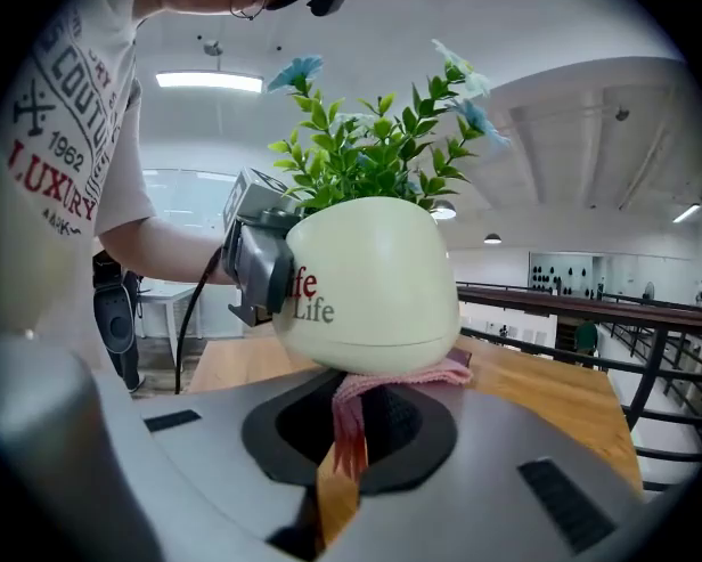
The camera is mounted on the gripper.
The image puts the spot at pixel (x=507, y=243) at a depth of 3.965 metres.
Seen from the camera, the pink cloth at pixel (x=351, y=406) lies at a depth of 0.088 metres.
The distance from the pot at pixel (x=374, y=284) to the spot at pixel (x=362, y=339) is 0.029 metres.
